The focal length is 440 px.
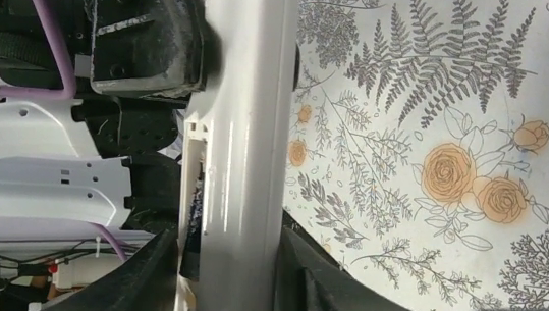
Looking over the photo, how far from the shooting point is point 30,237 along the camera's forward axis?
0.75 meters

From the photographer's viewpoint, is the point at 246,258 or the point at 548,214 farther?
the point at 548,214

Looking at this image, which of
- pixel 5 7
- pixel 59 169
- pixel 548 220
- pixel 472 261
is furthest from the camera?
pixel 59 169

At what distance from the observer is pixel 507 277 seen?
0.26 metres

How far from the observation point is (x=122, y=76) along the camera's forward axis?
175mm

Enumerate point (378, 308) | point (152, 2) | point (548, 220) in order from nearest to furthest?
point (378, 308), point (152, 2), point (548, 220)

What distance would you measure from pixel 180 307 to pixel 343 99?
292mm

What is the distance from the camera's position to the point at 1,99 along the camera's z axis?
29.6 centimetres

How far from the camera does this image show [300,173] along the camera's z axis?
1.457 ft

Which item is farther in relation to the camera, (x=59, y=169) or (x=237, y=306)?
(x=59, y=169)

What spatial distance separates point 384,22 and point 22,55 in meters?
0.26

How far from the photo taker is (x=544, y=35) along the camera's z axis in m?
0.26

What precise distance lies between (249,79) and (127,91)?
61mm

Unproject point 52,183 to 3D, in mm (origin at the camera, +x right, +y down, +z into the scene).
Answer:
(-216, 26, 406)

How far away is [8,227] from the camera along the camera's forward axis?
72.5 centimetres

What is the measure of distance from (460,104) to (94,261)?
2.828 feet

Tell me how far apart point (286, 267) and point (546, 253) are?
0.638ft

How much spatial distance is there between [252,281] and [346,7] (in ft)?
1.11

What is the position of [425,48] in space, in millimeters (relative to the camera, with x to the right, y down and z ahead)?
(105, -75, 327)

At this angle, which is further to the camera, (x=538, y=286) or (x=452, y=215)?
(x=452, y=215)

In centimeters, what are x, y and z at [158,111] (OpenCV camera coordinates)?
(-8.0, -3.0, 29.7)

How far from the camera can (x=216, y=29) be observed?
0.398 feet

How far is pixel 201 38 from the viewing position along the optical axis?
0.390 feet
